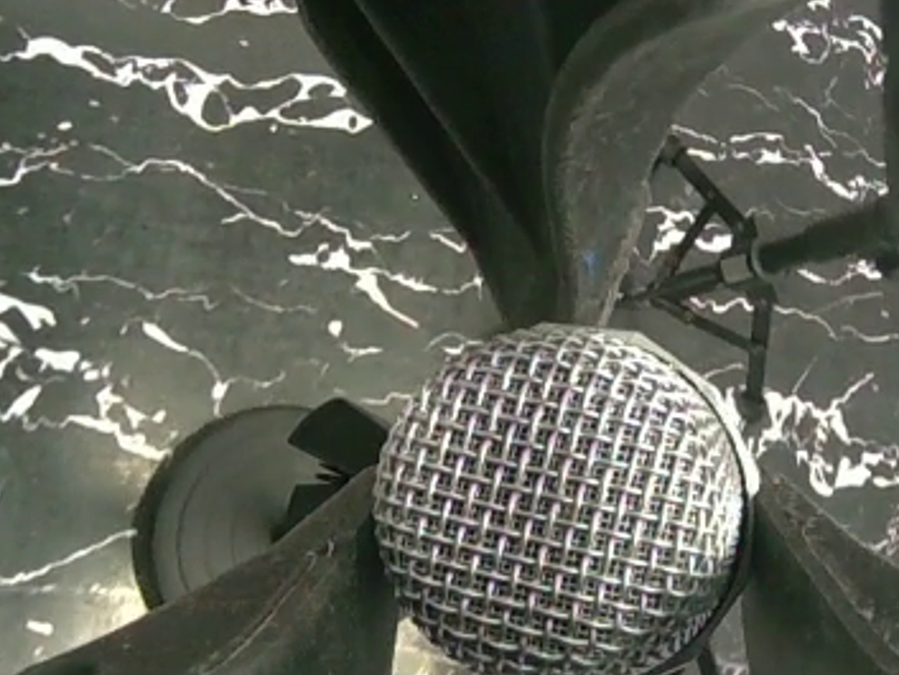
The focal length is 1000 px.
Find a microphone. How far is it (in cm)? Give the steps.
Location: (569, 480)
Opposite edges: (375, 483), (745, 536)
Span in pixels = √((745 − 375)² + (536 − 483)²) = 374 px
Real span ≈ 4.9 cm
Depth = focal length × real span ÷ span in pixels = 1000 × 4.9 ÷ 374 = 13.1 cm
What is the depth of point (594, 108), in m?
0.099
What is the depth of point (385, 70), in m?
0.150
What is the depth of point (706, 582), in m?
0.124
